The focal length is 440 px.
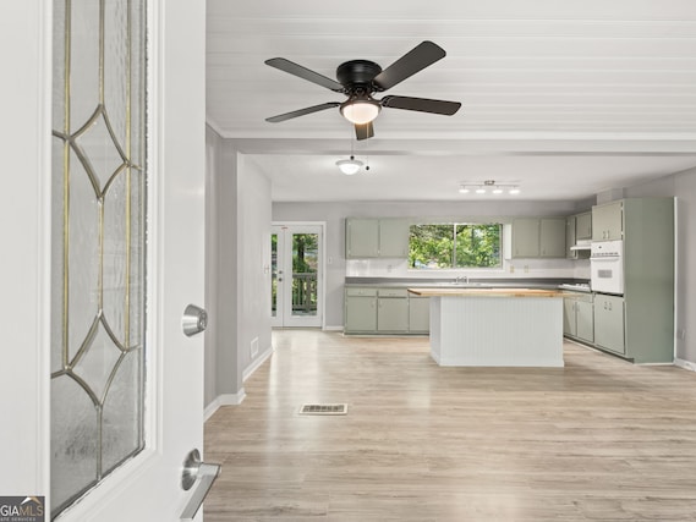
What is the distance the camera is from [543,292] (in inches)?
212

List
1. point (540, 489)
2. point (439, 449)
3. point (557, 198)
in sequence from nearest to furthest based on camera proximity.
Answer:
point (540, 489)
point (439, 449)
point (557, 198)

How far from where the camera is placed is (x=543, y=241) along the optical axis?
764 cm

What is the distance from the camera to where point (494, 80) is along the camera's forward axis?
2.87m

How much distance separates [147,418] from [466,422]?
319cm

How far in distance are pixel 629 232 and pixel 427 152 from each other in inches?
130

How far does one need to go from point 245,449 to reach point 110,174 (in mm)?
2759

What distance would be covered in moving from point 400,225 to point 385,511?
234 inches

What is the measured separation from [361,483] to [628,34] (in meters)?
2.88

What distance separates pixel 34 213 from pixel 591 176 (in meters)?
6.45

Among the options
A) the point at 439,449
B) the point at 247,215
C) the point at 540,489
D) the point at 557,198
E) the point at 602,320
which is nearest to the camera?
the point at 540,489

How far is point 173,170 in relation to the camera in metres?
0.69

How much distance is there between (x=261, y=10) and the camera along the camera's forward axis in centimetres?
218

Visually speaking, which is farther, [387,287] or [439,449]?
[387,287]

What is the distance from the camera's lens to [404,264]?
26.3 feet

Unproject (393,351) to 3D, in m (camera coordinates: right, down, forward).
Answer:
(0.65, 1.30, 6.26)

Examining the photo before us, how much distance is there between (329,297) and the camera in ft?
26.5

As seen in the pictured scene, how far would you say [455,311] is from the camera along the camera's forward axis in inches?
212

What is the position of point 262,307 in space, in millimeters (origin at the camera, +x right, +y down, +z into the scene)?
(-1087, 592, 5571)

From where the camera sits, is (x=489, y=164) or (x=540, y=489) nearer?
(x=540, y=489)

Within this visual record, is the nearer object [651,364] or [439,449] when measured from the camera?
[439,449]

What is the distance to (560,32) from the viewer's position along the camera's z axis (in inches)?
91.2

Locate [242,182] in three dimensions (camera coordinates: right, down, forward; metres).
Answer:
(-1.01, -0.75, 4.23)
